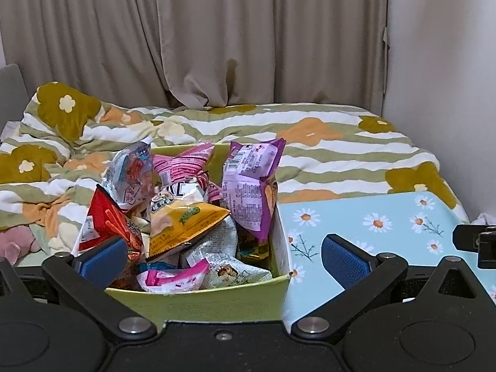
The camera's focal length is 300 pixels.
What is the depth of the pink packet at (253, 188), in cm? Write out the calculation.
Real span ≈ 7.1 cm
Edge pixels: (222, 183), (277, 192)
Span in the image = √((277 - 222)² + (192 - 183)²) = 56 px
Distance from the camera = focal length × real span / span in the image = 300 × 7.1 / 56 = 38.0 cm
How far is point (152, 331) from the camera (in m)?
0.06
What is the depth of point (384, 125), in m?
1.27
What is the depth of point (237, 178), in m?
0.36
